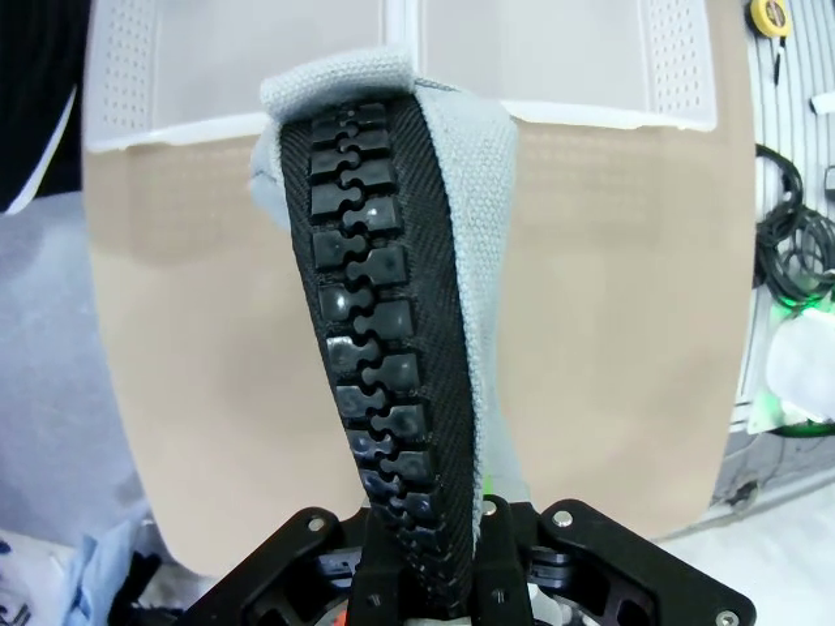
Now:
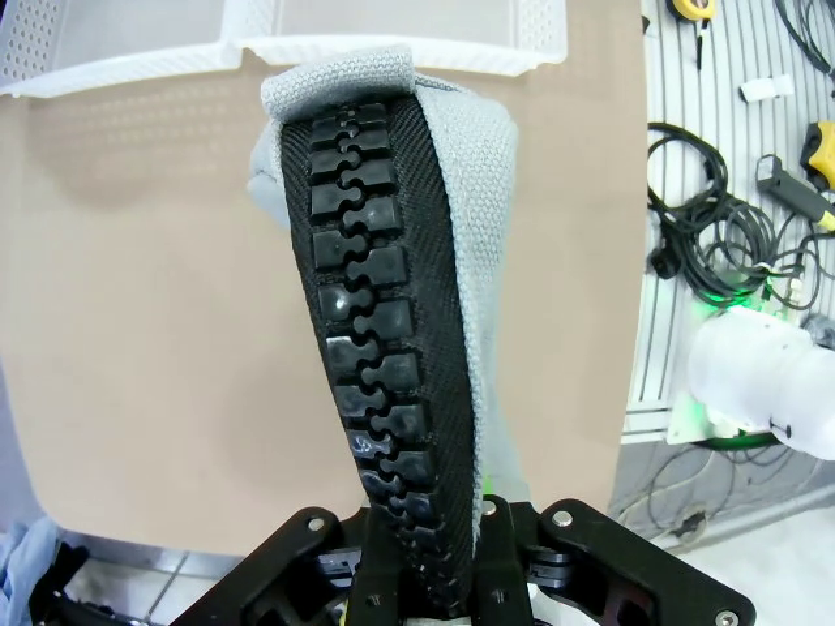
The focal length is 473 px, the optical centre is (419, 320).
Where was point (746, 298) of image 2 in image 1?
[818, 302]
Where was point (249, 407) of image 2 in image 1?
hidden
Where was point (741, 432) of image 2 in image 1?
[810, 422]
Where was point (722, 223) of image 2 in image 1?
[797, 232]
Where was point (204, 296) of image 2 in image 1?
hidden
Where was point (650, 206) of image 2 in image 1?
hidden
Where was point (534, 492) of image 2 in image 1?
[656, 494]
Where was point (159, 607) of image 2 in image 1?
hidden
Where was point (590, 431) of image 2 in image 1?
[703, 439]
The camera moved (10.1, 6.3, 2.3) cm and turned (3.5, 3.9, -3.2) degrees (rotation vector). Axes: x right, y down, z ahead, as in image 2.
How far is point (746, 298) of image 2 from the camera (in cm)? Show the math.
Same point in image 1: (818, 302)
Lens distortion: too large to triangulate
Depth by eye ≈ 49.6 cm
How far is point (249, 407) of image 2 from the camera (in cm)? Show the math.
Same point in image 1: hidden, so can't triangulate
Depth by eye ≈ 36.4 cm
